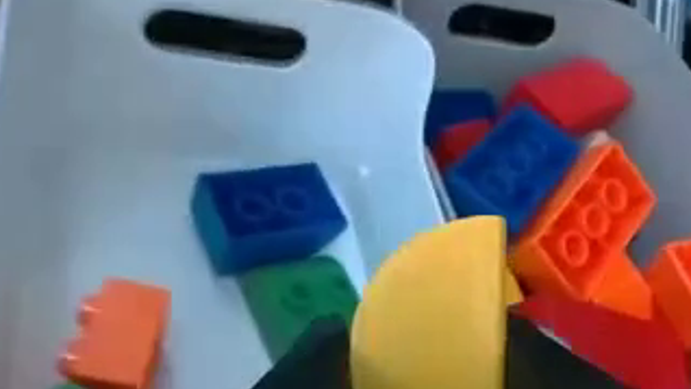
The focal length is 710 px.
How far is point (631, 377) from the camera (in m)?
0.217
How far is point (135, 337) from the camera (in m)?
0.194
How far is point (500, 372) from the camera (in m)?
0.091
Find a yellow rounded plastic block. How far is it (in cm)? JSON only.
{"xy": [429, 314], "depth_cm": 9.2}
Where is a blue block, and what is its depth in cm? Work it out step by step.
Pixel: (266, 214)
Edges: (195, 226), (340, 210)
Span in pixels = √((340 - 195)² + (226 - 210)²) = 146 px
Actual span ≈ 5.3 cm
Depth = focal length × actual span / span in pixels = 710 × 5.3 / 146 = 25.8 cm
